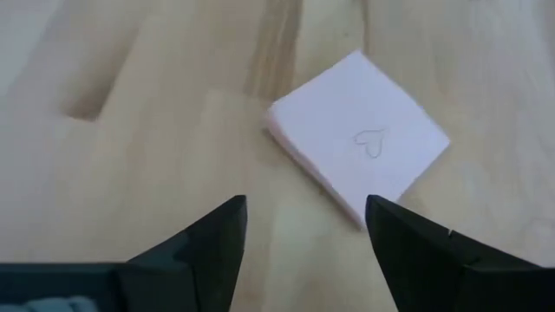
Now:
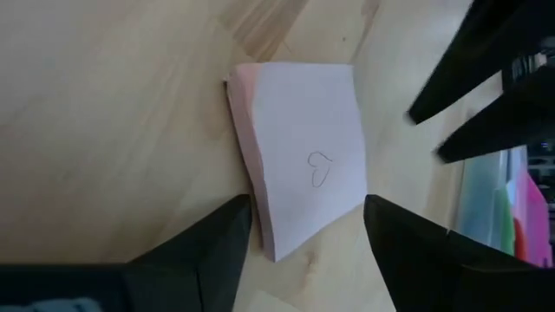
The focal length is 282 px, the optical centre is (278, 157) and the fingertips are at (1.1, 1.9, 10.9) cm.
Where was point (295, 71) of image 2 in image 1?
[309, 90]
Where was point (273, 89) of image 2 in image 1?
[298, 113]
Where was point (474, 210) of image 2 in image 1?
out of view
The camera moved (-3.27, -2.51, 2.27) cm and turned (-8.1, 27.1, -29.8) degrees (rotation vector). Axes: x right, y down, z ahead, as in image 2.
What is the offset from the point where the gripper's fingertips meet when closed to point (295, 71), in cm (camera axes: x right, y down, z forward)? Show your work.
Same point in image 1: (309, 90)
Lens distortion: small
Without the rotation = (309, 90) rotated by (8.1, -27.1, 29.8) degrees = (219, 35)
Shift in x = 219 - 295 = -76 px
Pixels from centre = 219 - 278 = -59 px
Depth = (focal length * move right - pixels from centre * move ahead) / shift = (282 * (-3.27) - (-59) * 2.27) / (-76) = (-922.14 - (-133.93)) / (-76) = -788.21 / (-76) = 10.4 cm
Right of the camera = (x - centre x) * depth / focal length = (295 - 278) * 10.4 / 282 = 0.6 cm
Down from the camera = (y - centre y) * depth / focal length = (71 - 157) * 10.4 / 282 = -3.2 cm
Offset = (right, down, depth) - fingertips = (0.6, -3.2, 10.4) - (1.1, 1.9, 10.9) = (-0.5, -5.1, -0.5) cm
If I closed now, would that point be between the fingertips? no
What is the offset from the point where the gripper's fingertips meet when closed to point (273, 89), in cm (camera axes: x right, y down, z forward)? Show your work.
Same point in image 1: (298, 113)
Lens distortion: small
Without the rotation = (298, 113) rotated by (8.1, -27.1, 29.8) degrees = (196, 49)
Shift in x = 196 - 273 = -77 px
Pixels from centre = 196 - 278 = -82 px
Depth = (focal length * move right - pixels from centre * move ahead) / shift = (282 * (-3.27) - (-82) * 2.27) / (-77) = (-922.14 - (-186.14)) / (-77) = -736 / (-77) = 9.6 cm
Right of the camera = (x - centre x) * depth / focal length = (273 - 278) * 9.6 / 282 = -0.2 cm
Down from the camera = (y - centre y) * depth / focal length = (89 - 157) * 9.6 / 282 = -2.3 cm
Offset = (right, down, depth) - fingertips = (-0.2, -2.3, 9.6) - (1.1, 1.9, 10.9) = (-1.3, -4.2, -1.3) cm
If I closed now, would that point be between the fingertips? no
